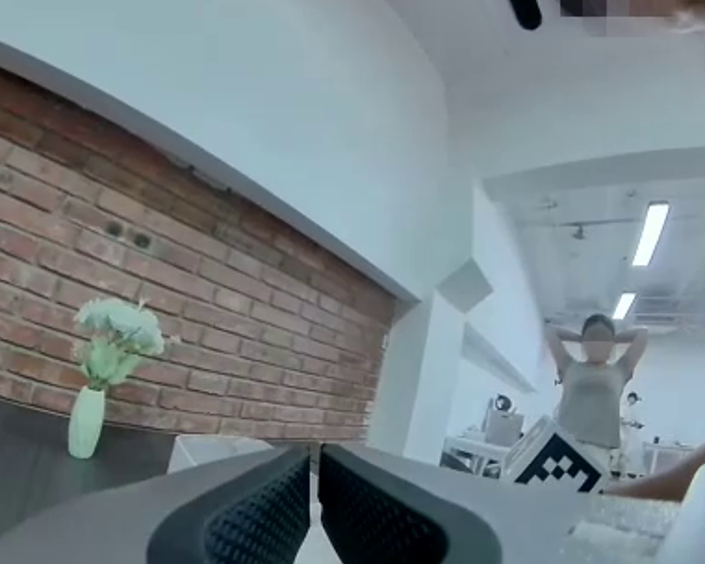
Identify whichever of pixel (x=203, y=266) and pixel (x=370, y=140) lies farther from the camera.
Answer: pixel (x=370, y=140)
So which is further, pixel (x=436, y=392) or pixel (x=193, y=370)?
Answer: pixel (x=436, y=392)
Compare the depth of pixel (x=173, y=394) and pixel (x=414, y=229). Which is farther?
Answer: pixel (x=414, y=229)
